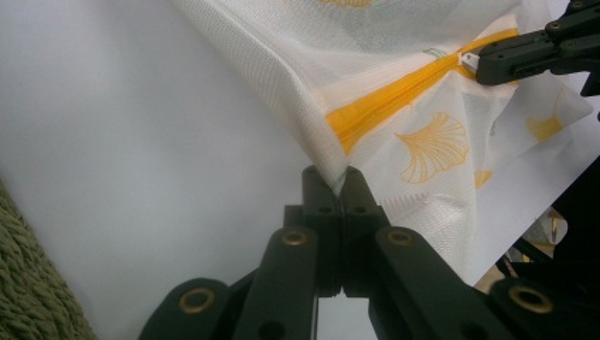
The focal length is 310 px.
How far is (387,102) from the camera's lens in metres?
0.188

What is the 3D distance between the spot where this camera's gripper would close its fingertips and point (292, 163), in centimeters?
7.2

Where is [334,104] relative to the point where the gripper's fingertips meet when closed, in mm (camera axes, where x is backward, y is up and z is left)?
(-58, 44, -10)

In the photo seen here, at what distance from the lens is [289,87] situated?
0.396ft

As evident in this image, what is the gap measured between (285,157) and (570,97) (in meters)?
0.317

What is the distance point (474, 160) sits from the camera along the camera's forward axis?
0.802 feet

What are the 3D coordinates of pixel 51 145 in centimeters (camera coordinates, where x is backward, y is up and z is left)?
(-13.3, 1.1, 10.9)

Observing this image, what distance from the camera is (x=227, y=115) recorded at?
0.167m

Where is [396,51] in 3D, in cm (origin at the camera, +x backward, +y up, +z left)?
(-20.7, 8.0, -6.5)

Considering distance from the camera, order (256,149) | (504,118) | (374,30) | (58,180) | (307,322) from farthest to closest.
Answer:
1. (504,118)
2. (374,30)
3. (256,149)
4. (58,180)
5. (307,322)

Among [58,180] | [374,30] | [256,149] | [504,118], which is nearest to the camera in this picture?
[58,180]

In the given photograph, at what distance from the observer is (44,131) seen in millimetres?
133

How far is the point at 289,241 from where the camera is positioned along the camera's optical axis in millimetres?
72

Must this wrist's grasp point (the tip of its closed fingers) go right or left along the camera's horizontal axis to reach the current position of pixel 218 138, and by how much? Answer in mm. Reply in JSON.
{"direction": "left", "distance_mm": 53}

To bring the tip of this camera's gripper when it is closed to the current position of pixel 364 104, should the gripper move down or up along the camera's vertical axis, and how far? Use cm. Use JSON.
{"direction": "up", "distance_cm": 4.6}

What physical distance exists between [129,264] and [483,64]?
24.8 centimetres

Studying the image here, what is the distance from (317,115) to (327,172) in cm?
2.3

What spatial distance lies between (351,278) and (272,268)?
0.091 ft

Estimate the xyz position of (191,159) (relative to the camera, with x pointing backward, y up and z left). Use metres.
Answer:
(-0.158, 0.006, 0.056)

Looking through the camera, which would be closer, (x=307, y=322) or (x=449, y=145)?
(x=307, y=322)

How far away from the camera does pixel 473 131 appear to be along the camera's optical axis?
239mm

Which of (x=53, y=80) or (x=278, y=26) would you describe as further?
(x=278, y=26)

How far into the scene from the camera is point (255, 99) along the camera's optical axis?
174mm

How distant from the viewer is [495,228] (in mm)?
269

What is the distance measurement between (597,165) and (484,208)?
22.4cm

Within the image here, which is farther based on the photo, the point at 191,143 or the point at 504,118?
the point at 504,118

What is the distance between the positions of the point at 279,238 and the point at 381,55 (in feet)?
0.553
